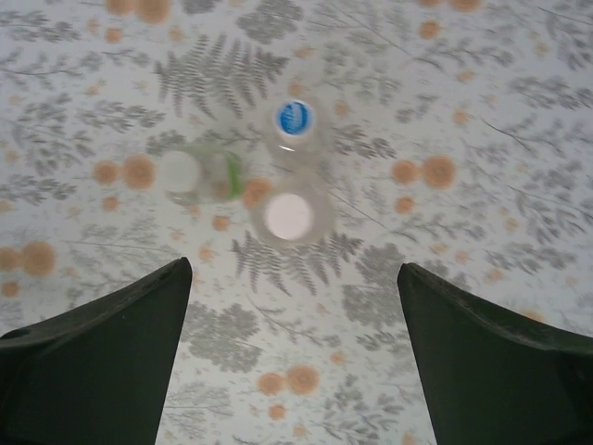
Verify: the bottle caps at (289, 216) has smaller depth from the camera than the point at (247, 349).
yep
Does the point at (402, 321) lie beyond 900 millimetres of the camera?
nope
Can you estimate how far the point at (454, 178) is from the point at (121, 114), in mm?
About 405 millimetres, straight-line.
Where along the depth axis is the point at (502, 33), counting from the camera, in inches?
About 16.3 inches.
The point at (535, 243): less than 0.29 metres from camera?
nope
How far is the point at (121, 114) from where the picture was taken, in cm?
Close to 43.6 centimetres.
